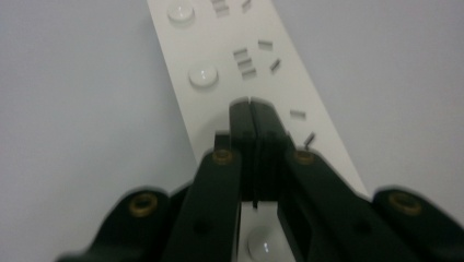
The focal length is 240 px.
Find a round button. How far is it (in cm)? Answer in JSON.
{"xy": [203, 75], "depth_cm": 12.1}
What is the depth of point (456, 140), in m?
0.14
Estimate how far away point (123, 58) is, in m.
0.16
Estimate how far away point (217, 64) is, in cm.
12.5
